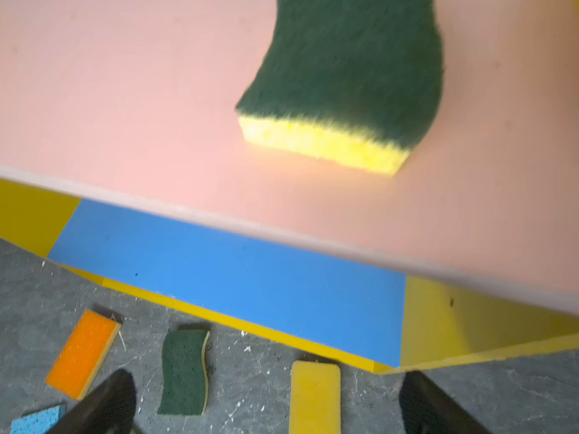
[request] How far to the left or right of where the gripper is pointing is the wavy dark green sponge located at (x=340, y=99)? Give it in cm.
[reply] 2.3 right
[request] Determine if the end effector, advanced 7 cm along its pointing direction, would still be short of the wavy dark green sponge located at (x=340, y=99). Answer yes or no.
[reply] no
[request] In the end effector frame, what up/down move lines me up with the wavy dark green sponge located at (x=340, y=99)? Give it in cm.
[reply] 7.7 up
